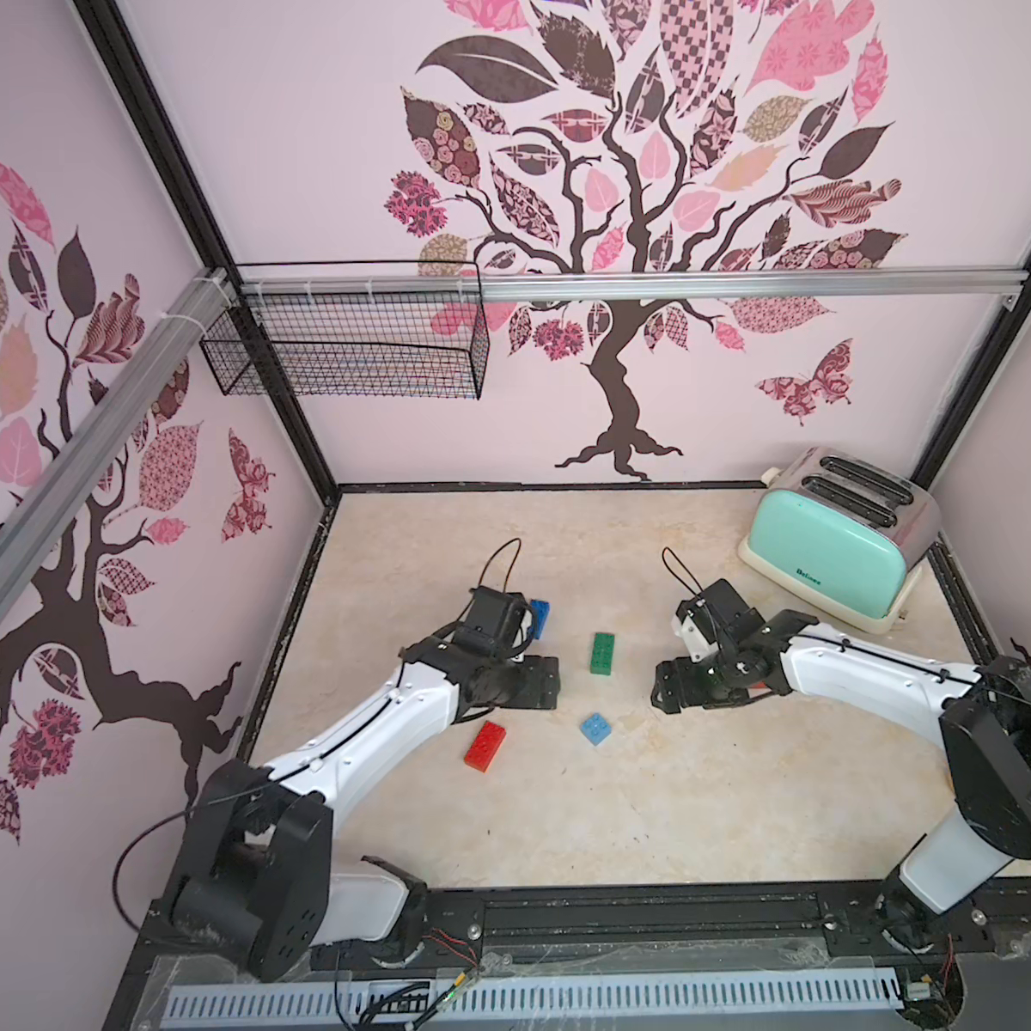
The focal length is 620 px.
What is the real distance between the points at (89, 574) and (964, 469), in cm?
136.3
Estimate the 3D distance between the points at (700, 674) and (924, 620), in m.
0.480
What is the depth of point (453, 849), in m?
0.817
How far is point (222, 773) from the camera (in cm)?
43.8
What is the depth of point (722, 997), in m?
0.714
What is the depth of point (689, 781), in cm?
87.5
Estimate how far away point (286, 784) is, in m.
0.444
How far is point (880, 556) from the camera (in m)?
0.904
